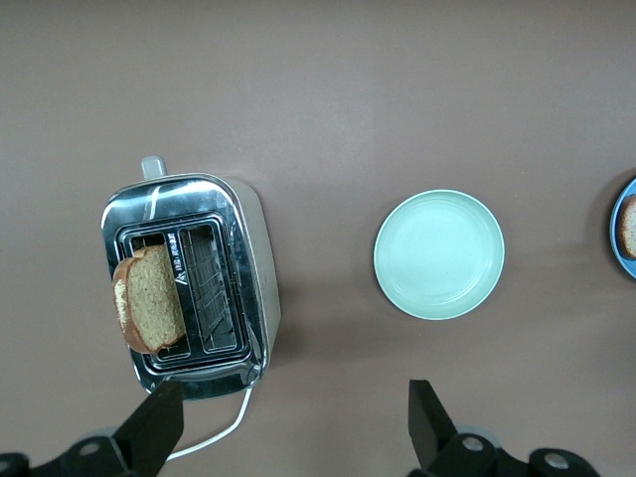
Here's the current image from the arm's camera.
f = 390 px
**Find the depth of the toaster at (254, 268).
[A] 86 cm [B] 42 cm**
[B]

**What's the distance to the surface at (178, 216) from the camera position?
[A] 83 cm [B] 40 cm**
[B]

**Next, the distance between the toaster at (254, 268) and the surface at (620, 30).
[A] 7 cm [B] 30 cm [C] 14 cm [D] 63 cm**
[D]

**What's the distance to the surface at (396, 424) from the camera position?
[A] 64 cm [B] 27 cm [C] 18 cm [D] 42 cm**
[A]

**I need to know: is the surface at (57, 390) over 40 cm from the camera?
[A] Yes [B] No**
[A]

